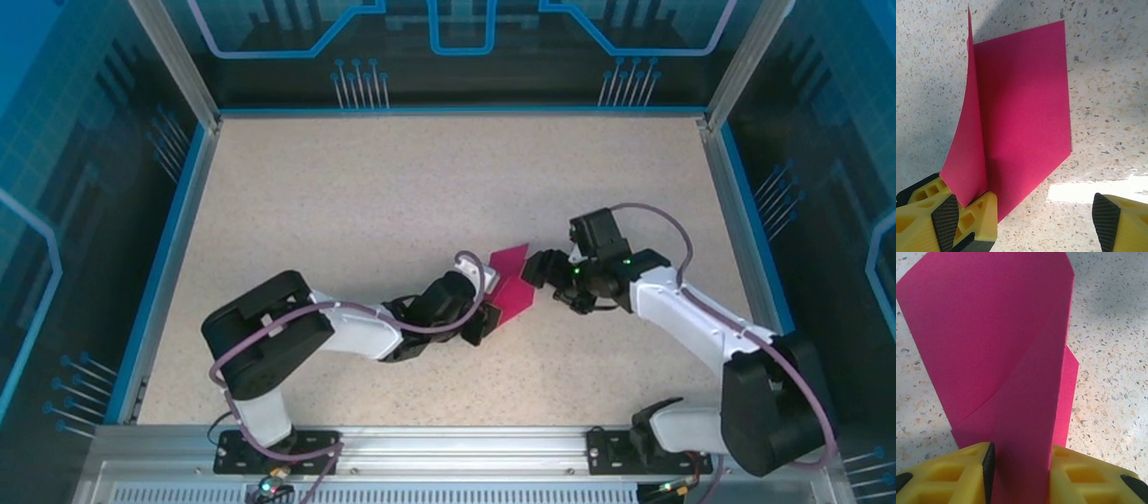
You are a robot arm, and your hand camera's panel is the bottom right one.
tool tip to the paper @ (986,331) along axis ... 4 centimetres
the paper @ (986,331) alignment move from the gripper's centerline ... left: 2 centimetres / up: 4 centimetres
